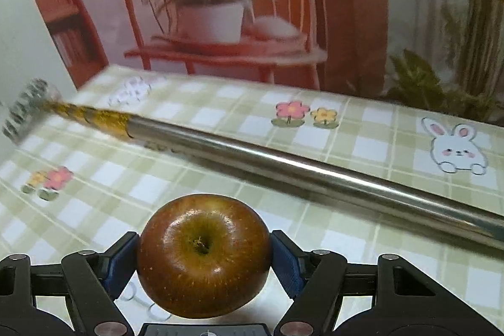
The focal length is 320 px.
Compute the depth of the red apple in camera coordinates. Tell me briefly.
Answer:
That's 11.3 centimeters.
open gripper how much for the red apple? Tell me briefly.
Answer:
That'd be about 5.2 centimeters.
